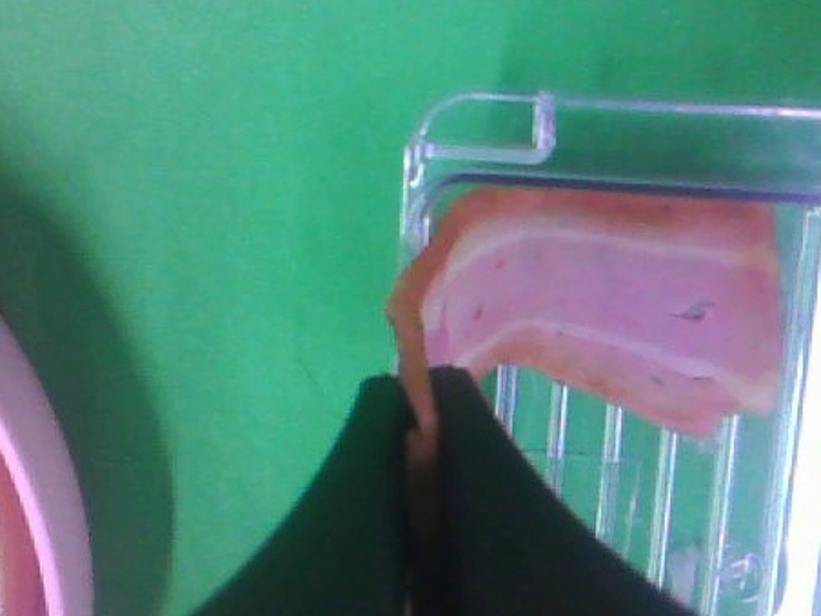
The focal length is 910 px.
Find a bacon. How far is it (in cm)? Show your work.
Position in the image: (602, 317)
Edge pixels: (584, 389), (591, 191)
Span in the image = √((591 - 584)² + (389 - 191)²) = 198 px
True span ≈ 3.9 cm
Distance from the camera = focal length · true span / span in the image = 910 · 3.9 / 198 = 17.9 cm
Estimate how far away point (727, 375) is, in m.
0.172
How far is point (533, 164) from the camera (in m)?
0.183
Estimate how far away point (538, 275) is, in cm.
17.1
